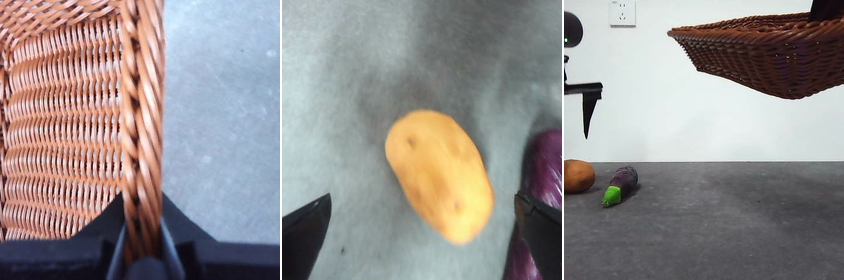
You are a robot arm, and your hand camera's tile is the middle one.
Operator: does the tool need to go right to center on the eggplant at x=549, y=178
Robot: yes
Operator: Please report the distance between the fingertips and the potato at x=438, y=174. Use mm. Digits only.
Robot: 43
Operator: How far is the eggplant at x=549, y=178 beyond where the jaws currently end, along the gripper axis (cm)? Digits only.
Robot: 7.1
